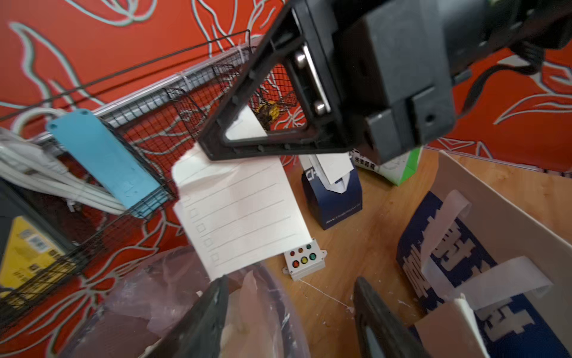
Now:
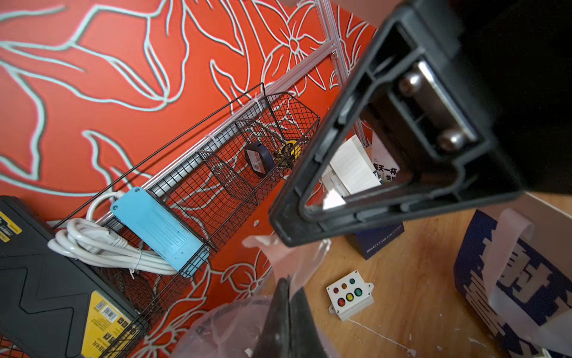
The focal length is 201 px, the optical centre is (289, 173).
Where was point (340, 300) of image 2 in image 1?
[294, 262]
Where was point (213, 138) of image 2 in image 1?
[185, 77]
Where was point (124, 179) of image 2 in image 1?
[67, 98]
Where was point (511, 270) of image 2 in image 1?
[444, 244]
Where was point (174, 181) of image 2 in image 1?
[133, 115]
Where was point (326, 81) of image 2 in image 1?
hidden
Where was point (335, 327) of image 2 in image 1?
[286, 285]
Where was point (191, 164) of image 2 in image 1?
[155, 101]
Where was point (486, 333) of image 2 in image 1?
[412, 296]
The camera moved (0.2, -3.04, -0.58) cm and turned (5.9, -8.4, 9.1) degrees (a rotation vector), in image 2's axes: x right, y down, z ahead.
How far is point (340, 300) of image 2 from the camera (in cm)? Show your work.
Same point in image 1: (294, 262)
Lens distortion: small, but non-square pixels can throw off triangulation
Depth ~ 42.7 cm
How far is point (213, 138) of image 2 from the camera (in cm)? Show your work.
Same point in image 1: (185, 77)
Lens distortion: small, but non-square pixels can throw off triangulation
Depth ~ 43.3 cm
